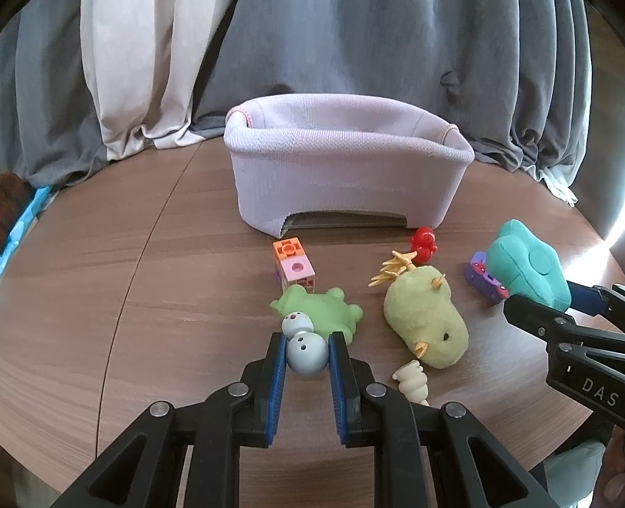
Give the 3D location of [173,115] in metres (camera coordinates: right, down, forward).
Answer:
(-0.273, -0.283, 0.415)

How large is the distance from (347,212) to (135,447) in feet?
0.815

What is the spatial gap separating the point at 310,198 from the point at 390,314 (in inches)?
4.67

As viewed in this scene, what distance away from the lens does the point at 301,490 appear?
109mm

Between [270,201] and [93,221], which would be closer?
[270,201]

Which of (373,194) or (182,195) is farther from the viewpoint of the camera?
(182,195)

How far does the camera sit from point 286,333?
0.119 meters

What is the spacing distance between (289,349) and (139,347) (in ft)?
0.494

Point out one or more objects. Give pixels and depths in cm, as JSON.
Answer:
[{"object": "pink fabric basket", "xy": [348, 182], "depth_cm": 21.5}, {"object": "green frog toy", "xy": [327, 311], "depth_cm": 15.5}, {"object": "yellow plush chick", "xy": [426, 317], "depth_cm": 15.5}, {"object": "cream swirl toy", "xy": [411, 381], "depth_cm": 14.8}]

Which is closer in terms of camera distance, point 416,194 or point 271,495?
point 271,495

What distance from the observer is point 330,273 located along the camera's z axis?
0.230m

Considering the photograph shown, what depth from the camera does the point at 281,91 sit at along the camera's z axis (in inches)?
17.00

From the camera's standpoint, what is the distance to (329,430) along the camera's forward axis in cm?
13.8

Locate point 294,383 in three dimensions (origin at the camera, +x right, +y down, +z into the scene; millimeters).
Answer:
(-12, 88, 161)

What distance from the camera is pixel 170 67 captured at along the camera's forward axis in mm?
333

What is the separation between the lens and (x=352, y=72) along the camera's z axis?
0.441m

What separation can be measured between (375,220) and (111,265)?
29.4 centimetres

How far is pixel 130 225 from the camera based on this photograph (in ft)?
0.902
